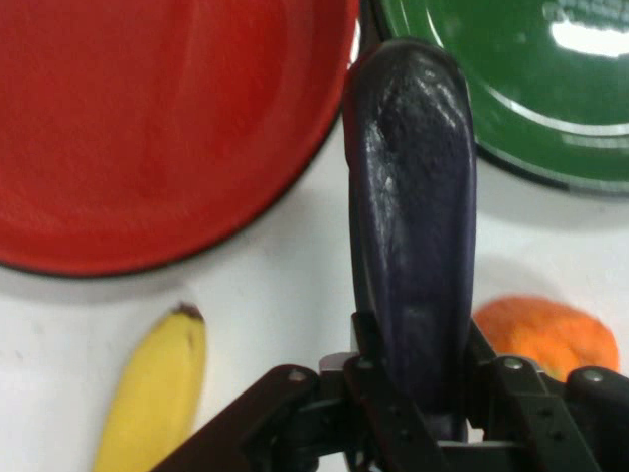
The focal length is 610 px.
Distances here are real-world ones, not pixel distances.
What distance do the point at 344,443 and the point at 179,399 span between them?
0.149 meters

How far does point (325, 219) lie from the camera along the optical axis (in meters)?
0.294

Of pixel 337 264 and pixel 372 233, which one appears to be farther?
pixel 337 264

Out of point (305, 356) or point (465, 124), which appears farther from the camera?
point (305, 356)

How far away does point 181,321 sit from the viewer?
0.896 ft

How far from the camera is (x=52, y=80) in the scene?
11.91 inches

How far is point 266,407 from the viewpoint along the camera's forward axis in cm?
11.9

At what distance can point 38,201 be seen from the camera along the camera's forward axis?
295 millimetres

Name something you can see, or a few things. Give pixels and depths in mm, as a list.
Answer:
- yellow banana (156, 392): 267 mm
- dark purple eggplant (413, 226): 150 mm
- green plate (533, 77): 290 mm
- orange fruit (547, 334): 236 mm
- red plate (142, 126): 299 mm

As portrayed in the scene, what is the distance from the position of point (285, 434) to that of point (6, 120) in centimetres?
24.9

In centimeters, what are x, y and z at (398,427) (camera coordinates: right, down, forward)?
(1.4, 3.3, 10.5)

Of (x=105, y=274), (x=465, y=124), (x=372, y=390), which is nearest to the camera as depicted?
(x=372, y=390)

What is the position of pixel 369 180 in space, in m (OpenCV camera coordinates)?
(0.014, -0.014, 0.149)

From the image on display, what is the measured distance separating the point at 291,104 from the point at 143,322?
128mm

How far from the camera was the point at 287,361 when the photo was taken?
0.291 meters

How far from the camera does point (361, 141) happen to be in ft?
0.486

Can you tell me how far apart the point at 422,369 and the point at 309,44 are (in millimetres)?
189

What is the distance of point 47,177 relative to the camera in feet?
0.977
